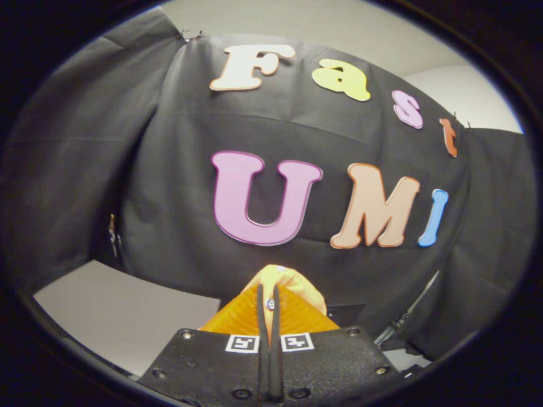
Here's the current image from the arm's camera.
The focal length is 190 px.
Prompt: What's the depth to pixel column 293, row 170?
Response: 51.8 centimeters

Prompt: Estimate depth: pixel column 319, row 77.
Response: 48.1 centimeters

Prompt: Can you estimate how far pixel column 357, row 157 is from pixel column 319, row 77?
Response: 35.5 centimeters

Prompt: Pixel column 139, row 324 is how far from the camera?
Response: 20.0 centimeters

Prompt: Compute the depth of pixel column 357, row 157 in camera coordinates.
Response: 52.0 centimeters

